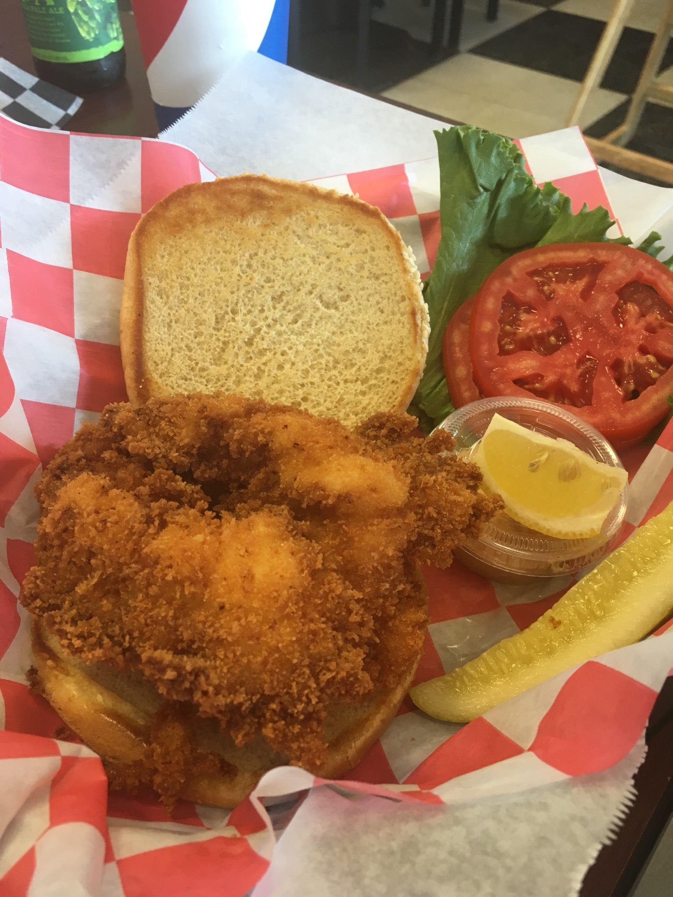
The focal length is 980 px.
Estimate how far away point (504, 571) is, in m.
0.326
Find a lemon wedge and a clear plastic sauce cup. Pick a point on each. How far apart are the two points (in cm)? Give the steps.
Lemon wedge: at (547, 481), depth ≈ 31.3 cm
Clear plastic sauce cup: at (512, 537), depth ≈ 32.4 cm
Gap across the image ≈ 2.1 cm
Depth gap = 32.4 − 31.3 = 1.1 cm
Total distance = √(gap across the image² + depth gap²) = √(2.1² + 1.1²) = 2.4 cm
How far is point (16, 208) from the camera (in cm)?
33.7
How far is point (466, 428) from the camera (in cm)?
35.6
